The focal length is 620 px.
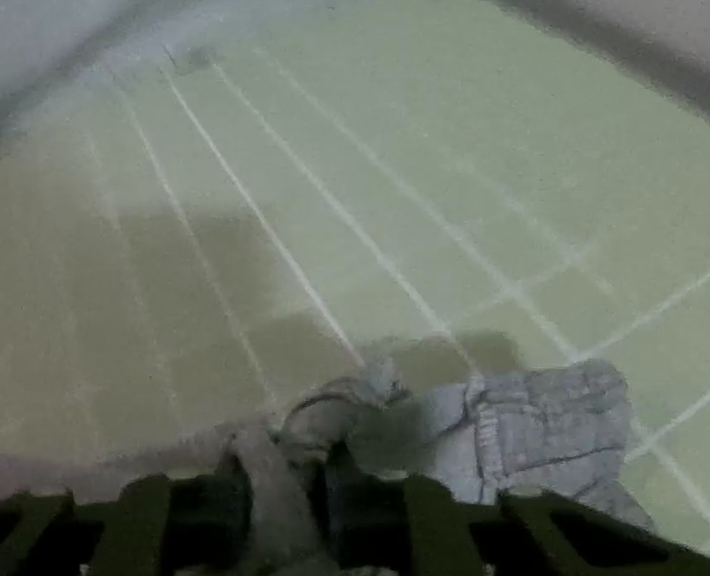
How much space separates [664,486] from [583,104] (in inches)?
10.63

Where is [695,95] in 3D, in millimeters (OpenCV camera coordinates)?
(251, -140, 389)

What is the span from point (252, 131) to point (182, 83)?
0.11 m

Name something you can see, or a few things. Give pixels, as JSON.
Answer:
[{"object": "grey garment", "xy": [274, 510]}]

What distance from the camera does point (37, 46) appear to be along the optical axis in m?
0.41

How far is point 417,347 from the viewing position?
256 millimetres

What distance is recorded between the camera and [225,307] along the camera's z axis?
0.918 feet

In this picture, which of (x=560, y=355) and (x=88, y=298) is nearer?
(x=560, y=355)

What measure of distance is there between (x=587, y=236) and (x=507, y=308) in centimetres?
6.6

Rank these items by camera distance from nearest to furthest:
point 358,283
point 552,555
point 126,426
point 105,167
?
point 552,555
point 126,426
point 358,283
point 105,167

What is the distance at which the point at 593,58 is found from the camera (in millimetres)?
433

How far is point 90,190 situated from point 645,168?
34.0 centimetres

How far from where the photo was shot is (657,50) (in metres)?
0.45

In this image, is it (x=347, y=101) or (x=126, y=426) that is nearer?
(x=126, y=426)

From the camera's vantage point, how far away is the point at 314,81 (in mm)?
433

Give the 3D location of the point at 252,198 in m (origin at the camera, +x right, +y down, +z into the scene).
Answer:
(-0.056, -0.050, 0.338)

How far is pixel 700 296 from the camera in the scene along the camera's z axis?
0.26 metres

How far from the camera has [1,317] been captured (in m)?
0.29
